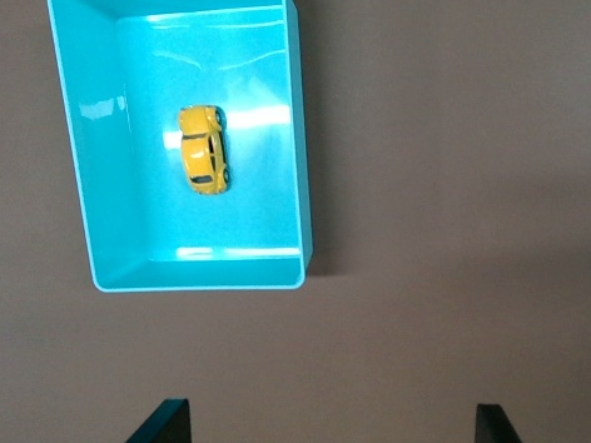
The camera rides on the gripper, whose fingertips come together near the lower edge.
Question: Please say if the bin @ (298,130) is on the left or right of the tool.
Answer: Left

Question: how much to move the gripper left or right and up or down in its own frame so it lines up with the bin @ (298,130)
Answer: 6.2 cm to the left, 15.7 cm up

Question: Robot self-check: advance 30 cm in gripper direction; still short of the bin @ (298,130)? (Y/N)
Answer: Y

